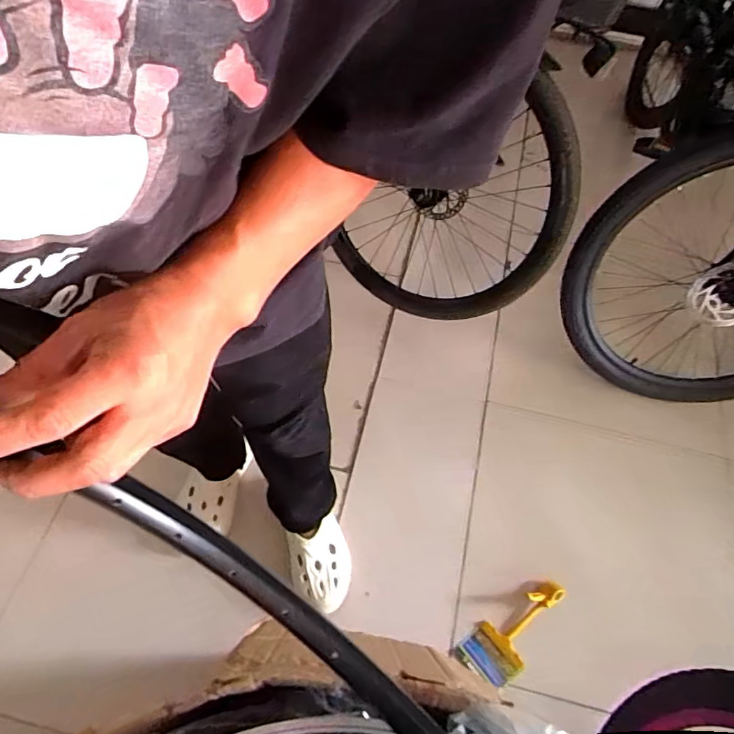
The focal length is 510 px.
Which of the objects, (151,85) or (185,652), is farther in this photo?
(185,652)

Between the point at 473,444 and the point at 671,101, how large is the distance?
1.140 metres

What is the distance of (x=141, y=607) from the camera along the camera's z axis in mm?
1078

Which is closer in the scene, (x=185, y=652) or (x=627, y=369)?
(x=185, y=652)

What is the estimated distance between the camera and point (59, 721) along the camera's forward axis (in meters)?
0.983

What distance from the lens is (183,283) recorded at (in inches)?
12.68

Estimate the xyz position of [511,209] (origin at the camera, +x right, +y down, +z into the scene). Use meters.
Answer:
(0.448, -0.489, 1.593)

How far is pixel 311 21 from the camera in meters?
0.239

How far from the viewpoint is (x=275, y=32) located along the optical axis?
0.209m

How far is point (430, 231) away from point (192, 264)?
0.991m

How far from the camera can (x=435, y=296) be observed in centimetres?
131.8

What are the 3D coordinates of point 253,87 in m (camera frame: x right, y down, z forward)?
(-0.051, -0.126, 0.231)

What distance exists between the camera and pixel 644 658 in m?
1.085

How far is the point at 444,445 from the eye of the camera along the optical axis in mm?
1319

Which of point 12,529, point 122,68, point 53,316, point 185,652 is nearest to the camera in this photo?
point 122,68

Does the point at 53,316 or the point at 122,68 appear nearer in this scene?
the point at 122,68

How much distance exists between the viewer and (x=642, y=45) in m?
1.793

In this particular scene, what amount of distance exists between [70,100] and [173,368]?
6.01 inches

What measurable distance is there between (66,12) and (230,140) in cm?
10.0

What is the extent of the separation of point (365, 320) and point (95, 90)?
118.3cm

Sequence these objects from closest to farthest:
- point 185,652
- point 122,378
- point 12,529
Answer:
point 122,378
point 185,652
point 12,529

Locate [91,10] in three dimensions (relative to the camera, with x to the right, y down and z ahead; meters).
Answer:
(-0.088, -0.113, 0.163)

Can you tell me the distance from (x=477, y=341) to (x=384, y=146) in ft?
3.773
